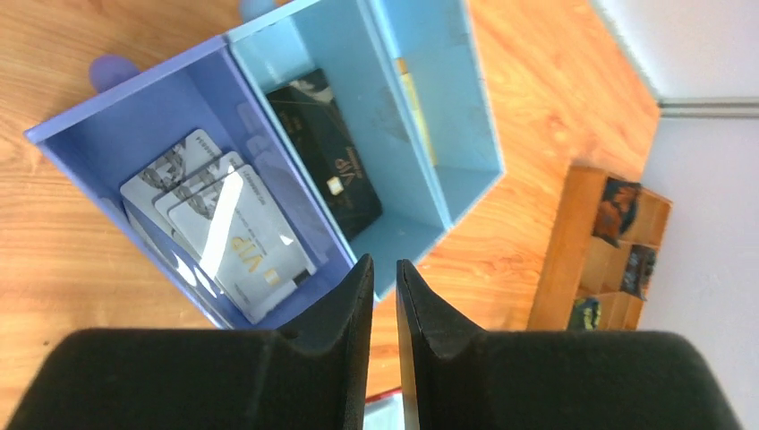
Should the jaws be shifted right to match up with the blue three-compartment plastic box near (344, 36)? nope
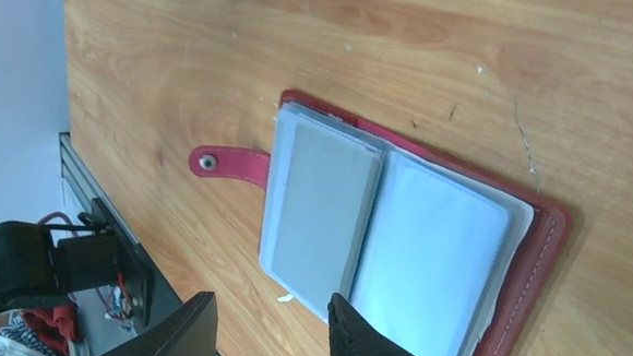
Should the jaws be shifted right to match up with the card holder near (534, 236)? yep
